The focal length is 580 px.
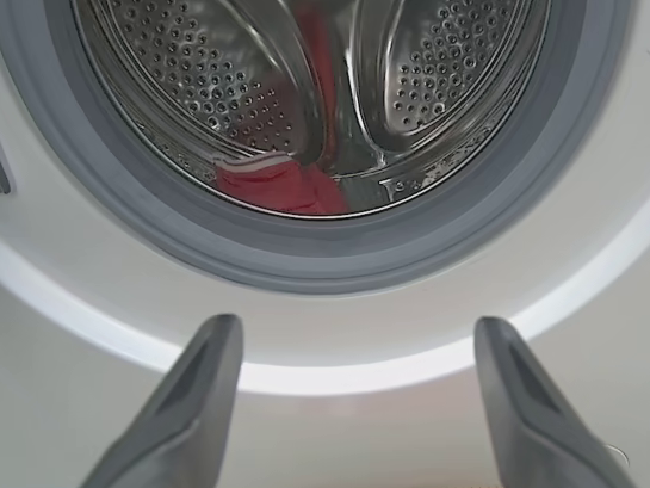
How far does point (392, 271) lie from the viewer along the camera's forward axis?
14.48 inches

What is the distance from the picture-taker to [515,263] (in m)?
0.371

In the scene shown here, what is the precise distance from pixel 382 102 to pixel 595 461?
2.063ft

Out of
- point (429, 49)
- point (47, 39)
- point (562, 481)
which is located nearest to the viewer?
point (562, 481)

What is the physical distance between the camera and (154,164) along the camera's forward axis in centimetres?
36.3

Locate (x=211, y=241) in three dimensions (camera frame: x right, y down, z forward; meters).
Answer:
(-0.069, 0.000, 0.364)

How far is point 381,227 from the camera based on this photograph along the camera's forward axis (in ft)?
1.253

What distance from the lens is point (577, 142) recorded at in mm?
328

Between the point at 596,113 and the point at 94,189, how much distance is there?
0.951ft

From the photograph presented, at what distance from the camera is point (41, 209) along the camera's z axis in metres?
0.349

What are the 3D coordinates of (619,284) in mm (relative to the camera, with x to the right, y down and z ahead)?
(190, 26, 358)

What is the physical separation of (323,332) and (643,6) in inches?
10.58

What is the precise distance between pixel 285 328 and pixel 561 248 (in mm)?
189

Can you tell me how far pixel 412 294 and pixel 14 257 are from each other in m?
0.246

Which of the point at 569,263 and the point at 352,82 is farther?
the point at 352,82

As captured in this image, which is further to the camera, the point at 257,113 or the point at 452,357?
the point at 257,113

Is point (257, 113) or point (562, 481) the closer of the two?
point (562, 481)

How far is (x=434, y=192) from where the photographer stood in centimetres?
38.3

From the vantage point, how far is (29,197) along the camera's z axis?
34.5cm

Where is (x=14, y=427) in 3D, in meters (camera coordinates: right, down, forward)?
(-0.216, 0.129, 0.410)

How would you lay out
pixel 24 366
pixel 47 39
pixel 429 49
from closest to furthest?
1. pixel 47 39
2. pixel 24 366
3. pixel 429 49

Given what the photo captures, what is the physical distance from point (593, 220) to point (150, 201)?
271mm

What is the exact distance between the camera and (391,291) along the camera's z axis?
0.380 metres
